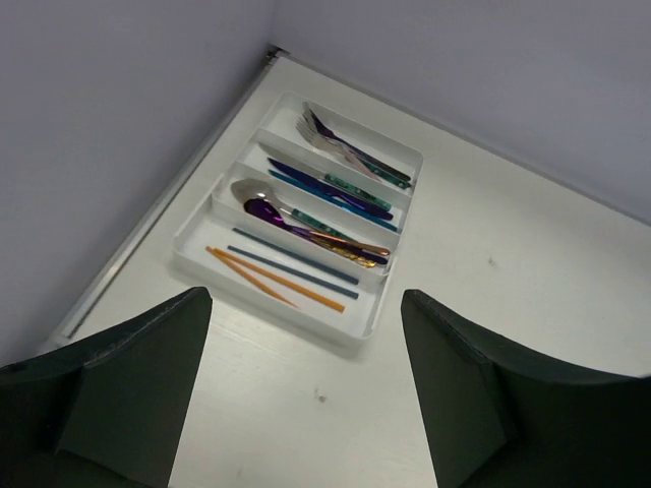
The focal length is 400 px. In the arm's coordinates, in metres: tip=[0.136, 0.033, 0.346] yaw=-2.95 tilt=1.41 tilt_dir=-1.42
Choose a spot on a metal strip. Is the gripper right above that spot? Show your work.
Metal strip: at (145, 226)
Spot straight below the gripper: (242, 416)
Offset right in the image ≈ -0.149 m
Offset up in the image ≈ 0.229 m
Image right, in the arm's axes = (cos(yaw), sin(yaw)) = (cos(-2.95), sin(-2.95)) = (-0.982, -0.190)
Image up, in the arm's axes = (-sin(yaw), cos(yaw)) = (0.190, -0.982)
Move = offset right × image right + offset up × image up = -0.149 × (-0.982, -0.190) + 0.229 × (0.190, -0.982) = (0.190, -0.197) m
Target = tip + move = (0.136, 0.033) + (0.190, -0.197) = (0.326, -0.164) m
Length of the move = √(0.190² + (-0.197)²) = 0.274 m
Lined up (within 0.02 m)? 0.274 ≥ 0.02, so no
